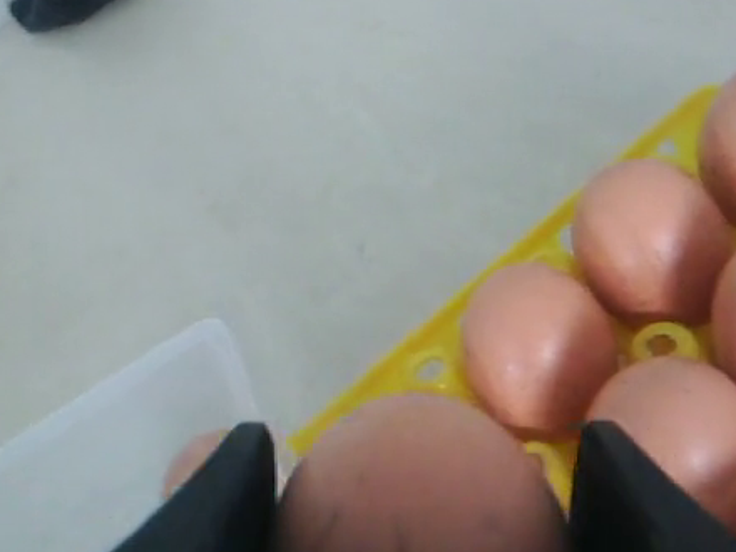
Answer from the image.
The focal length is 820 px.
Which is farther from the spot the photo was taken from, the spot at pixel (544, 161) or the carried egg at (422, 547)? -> the spot at pixel (544, 161)
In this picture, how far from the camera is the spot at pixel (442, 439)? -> 104 millimetres
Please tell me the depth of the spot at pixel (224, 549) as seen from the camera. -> 93 millimetres
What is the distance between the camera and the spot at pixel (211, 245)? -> 425 millimetres
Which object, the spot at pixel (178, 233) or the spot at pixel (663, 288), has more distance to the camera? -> the spot at pixel (178, 233)
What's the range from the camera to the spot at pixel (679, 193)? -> 220 millimetres
